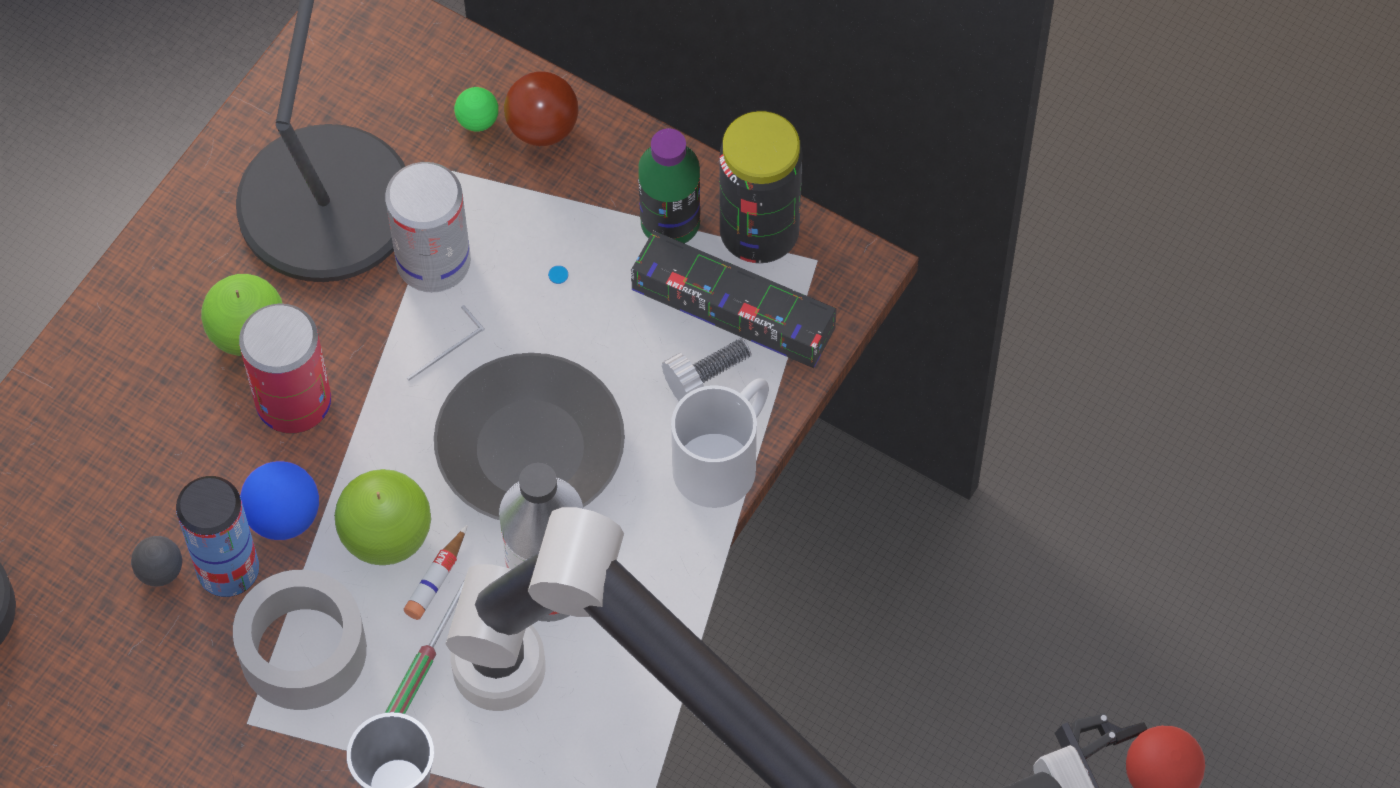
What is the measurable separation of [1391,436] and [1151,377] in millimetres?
276

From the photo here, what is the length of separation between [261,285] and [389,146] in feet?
0.656

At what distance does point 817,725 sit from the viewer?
12.326 ft

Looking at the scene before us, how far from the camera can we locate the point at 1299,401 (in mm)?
3933

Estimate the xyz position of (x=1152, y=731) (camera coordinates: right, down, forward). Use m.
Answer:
(0.355, 0.265, 2.724)

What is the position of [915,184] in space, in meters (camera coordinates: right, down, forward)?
(0.209, -0.203, 3.368)

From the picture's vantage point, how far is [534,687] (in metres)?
2.873

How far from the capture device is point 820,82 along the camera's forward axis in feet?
10.865

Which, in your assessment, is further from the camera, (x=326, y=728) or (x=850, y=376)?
(x=850, y=376)

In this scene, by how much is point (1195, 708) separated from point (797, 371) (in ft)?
3.073

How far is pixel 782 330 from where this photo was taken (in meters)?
3.001

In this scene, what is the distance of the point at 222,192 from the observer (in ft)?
10.210

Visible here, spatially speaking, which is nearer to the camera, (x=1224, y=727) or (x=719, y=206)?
(x=719, y=206)

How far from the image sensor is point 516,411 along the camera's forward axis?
9.859ft

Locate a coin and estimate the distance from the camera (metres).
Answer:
(558,274), 3.069 metres

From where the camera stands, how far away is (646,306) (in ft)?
10.027

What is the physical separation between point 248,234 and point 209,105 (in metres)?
1.079

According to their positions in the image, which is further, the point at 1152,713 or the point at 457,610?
the point at 1152,713

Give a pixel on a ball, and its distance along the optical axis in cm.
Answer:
(476, 109), 310.7 cm
